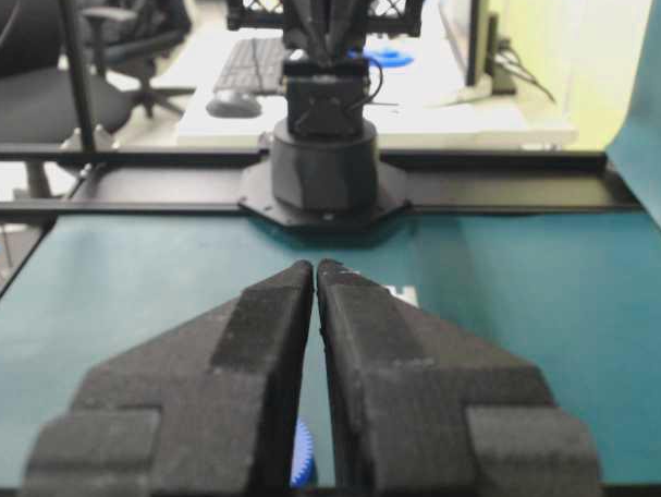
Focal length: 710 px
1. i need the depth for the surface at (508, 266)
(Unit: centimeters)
Close to 67.2 cm.
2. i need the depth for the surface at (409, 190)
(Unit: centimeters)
Close to 80.9 cm.
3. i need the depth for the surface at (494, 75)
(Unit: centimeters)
Close to 121.9 cm.
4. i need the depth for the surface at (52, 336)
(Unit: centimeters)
Close to 57.1 cm.
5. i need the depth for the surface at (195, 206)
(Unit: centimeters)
Close to 76.5 cm.
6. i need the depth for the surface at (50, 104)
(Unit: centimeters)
Close to 183.8 cm.
